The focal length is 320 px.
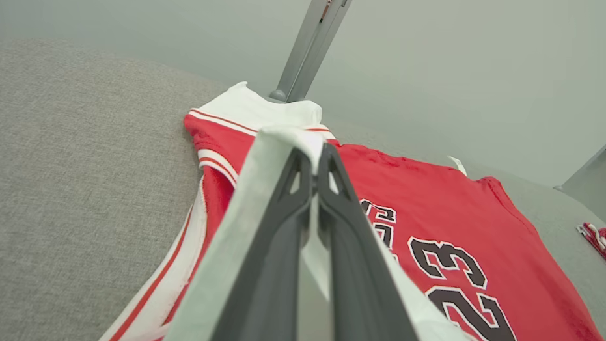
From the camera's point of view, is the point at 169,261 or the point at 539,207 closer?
the point at 169,261

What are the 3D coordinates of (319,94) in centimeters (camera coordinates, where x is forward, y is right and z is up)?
(74.2, 4.0, 18.4)

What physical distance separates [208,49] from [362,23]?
13.22 inches

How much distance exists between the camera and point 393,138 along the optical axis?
0.47 m

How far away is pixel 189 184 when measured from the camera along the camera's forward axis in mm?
245

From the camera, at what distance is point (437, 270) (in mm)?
277

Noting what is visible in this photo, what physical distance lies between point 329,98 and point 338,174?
2.245ft

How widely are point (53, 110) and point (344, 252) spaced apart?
0.28 metres

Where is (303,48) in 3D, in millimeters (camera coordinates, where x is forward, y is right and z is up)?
(670, 3, 269)

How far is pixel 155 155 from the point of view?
0.832ft

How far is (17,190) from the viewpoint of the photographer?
19.1cm

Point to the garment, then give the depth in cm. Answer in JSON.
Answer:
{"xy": [446, 207], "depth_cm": 36.0}

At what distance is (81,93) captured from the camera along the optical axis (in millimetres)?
276

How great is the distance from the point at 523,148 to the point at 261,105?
86.7cm

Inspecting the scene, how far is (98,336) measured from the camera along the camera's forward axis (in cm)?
16.0

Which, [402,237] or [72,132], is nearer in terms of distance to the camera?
[72,132]

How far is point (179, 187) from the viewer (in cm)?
24.0

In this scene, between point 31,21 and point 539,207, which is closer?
point 539,207
